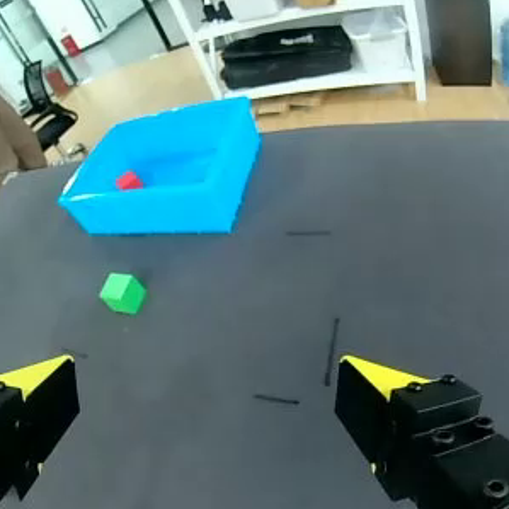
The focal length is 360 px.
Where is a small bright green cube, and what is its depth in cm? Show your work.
Position in the image: (123, 291)
Edges: (103, 283), (143, 303)
Span in pixels = sqrt((143 - 103)^2 + (303 - 283)^2) = 45 px
Actual span: about 4.6 cm
Distance from the camera = focal length * actual span / span in pixels = 360 * 4.6 / 45 = 36.8 cm
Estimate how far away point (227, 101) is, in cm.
42.9
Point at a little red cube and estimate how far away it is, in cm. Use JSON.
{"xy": [131, 179], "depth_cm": 46.7}
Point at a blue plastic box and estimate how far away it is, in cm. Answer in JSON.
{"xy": [155, 210], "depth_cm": 38.7}
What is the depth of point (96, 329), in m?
0.367
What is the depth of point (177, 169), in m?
0.497
